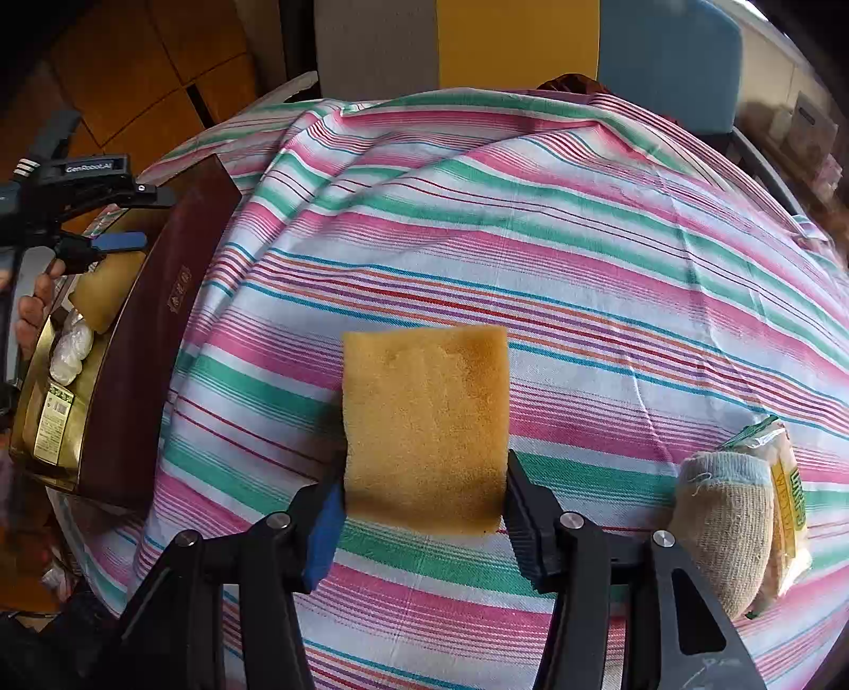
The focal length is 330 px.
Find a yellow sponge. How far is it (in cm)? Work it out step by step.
Position in the image: (425, 396)
Edge pixels: (425, 328), (425, 532)
Apparent size = 532 − 328 = 204 px
Real size ≈ 6.8 cm
Depth = focal length × real size ÷ apparent size = 330 × 6.8 ÷ 204 = 11.0 cm
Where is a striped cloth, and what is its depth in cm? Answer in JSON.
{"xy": [667, 310], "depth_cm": 14.4}
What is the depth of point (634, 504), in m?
0.107
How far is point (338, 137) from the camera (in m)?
0.259
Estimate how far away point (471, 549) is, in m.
0.109
